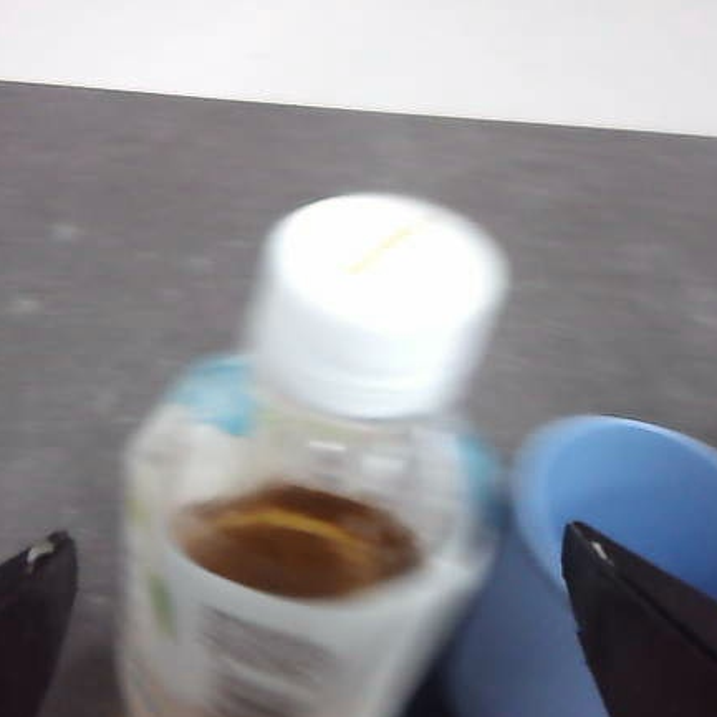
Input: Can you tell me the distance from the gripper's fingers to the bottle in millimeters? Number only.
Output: 4
